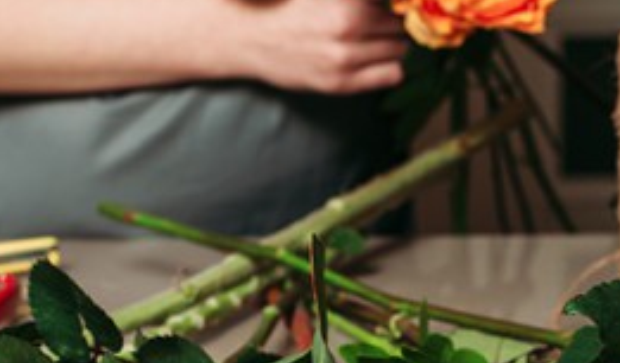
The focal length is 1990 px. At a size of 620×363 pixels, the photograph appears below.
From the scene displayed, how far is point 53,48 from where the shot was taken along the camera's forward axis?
1.30m

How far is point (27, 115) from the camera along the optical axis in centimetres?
138

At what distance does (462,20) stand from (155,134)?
351 millimetres

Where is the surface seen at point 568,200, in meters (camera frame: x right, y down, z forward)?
(0.37, 0.03, 2.83)

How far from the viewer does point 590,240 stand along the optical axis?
4.15 ft

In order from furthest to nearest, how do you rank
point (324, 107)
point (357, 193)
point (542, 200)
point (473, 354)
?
point (542, 200)
point (324, 107)
point (357, 193)
point (473, 354)

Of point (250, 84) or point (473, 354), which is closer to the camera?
point (473, 354)

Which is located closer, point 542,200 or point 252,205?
point 252,205

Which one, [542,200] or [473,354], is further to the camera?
[542,200]

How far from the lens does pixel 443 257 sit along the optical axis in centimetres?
122

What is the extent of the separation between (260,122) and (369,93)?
0.09 m

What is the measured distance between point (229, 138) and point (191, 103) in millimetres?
36

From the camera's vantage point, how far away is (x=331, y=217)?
44.9 inches

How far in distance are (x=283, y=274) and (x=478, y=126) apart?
0.21m

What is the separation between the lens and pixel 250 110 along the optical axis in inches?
53.3

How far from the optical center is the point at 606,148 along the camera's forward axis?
9.28 feet

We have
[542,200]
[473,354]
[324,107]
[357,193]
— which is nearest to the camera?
[473,354]

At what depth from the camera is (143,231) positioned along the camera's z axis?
1.36 meters

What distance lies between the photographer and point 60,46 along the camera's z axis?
4.27ft

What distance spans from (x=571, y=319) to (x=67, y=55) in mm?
444

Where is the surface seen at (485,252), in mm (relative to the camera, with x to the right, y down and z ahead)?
(109, 44, 1235)

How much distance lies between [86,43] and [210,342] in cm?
34

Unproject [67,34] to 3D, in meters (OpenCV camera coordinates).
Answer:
(-0.16, -0.10, 1.30)
